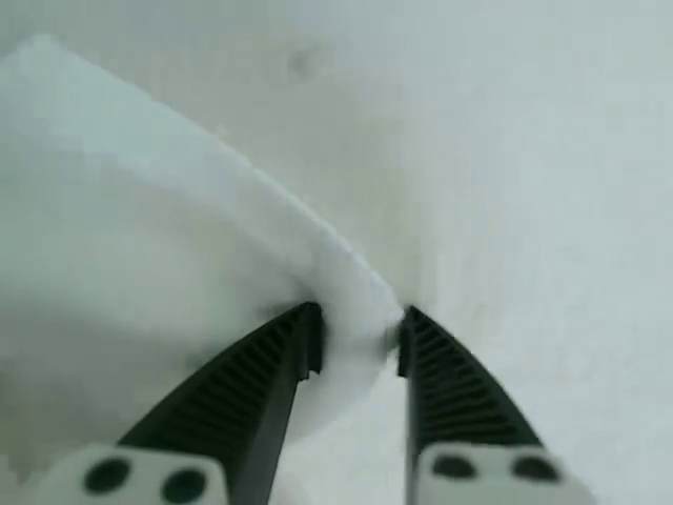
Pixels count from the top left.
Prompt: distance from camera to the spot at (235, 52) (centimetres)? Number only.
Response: 10.4

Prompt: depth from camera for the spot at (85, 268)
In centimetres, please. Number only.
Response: 12.4

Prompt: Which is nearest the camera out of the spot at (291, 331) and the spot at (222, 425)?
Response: spot at (222, 425)

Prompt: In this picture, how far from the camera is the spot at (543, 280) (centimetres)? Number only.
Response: 11.5

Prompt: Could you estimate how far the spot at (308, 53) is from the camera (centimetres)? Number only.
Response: 10.3

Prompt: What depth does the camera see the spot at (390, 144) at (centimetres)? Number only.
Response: 10.7

